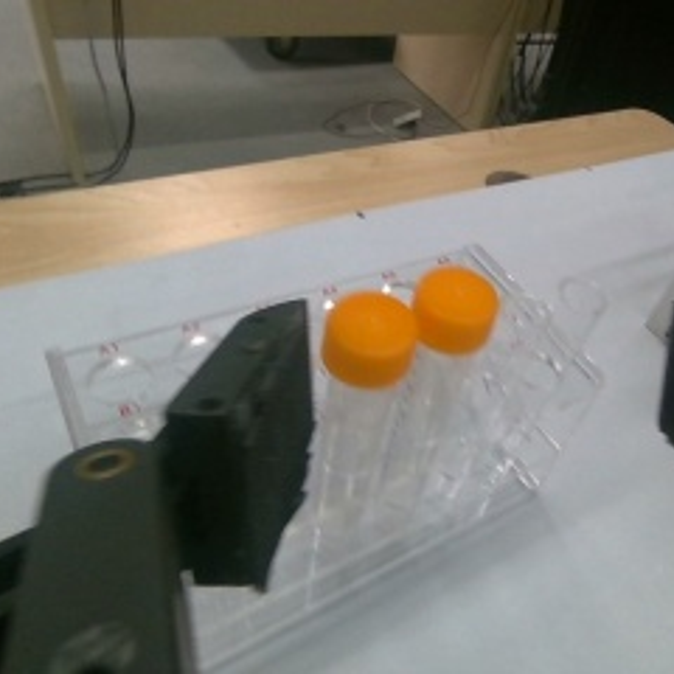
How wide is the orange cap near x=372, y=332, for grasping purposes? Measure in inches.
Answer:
approximately 0.8 inches
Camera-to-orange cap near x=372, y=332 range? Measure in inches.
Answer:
approximately 5.2 inches
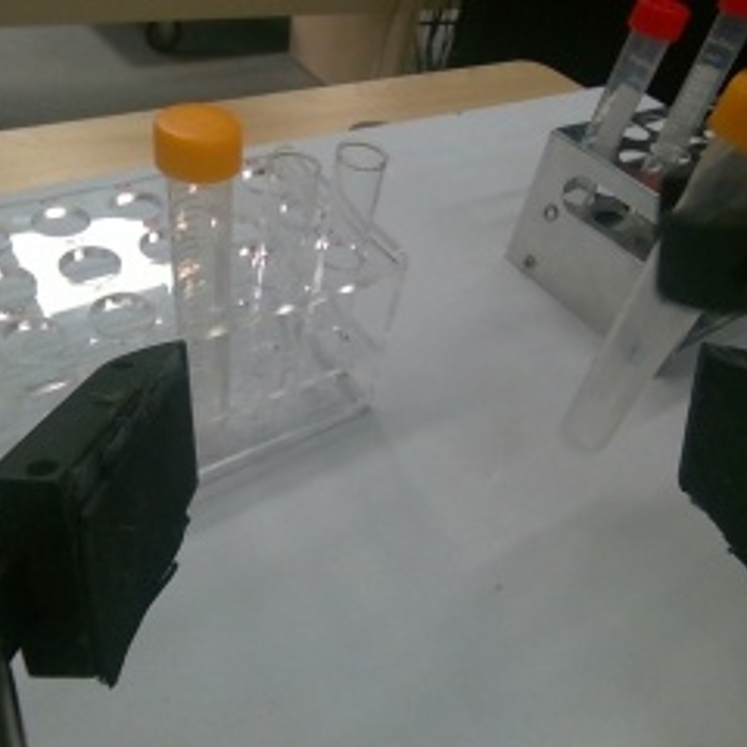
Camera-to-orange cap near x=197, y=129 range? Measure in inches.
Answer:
approximately 6.2 inches
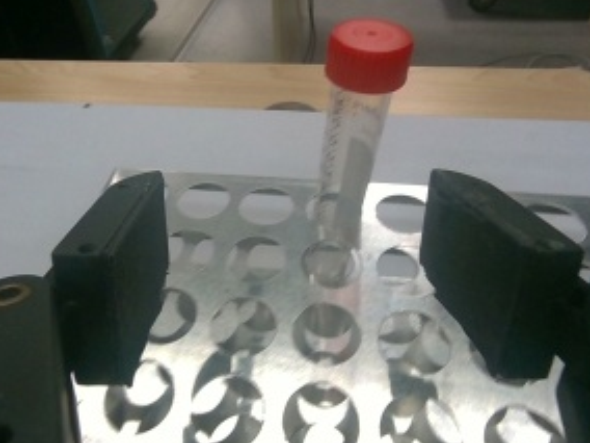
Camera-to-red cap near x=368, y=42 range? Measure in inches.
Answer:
approximately 4.4 inches
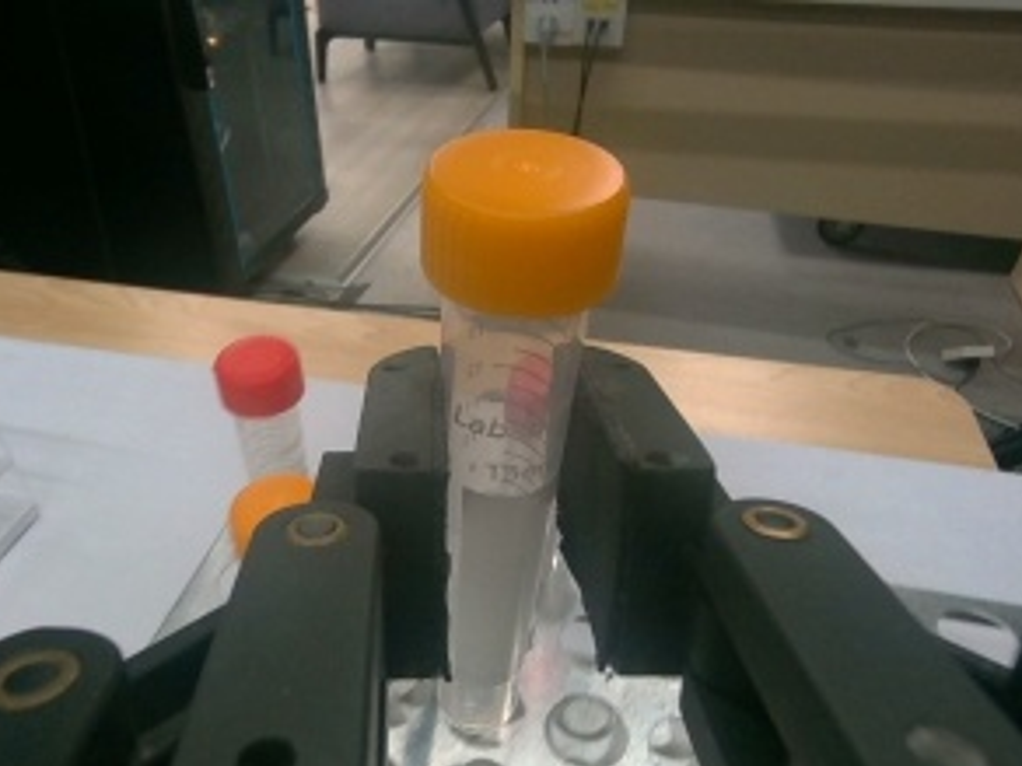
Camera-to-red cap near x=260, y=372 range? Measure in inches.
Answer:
approximately 7.2 inches
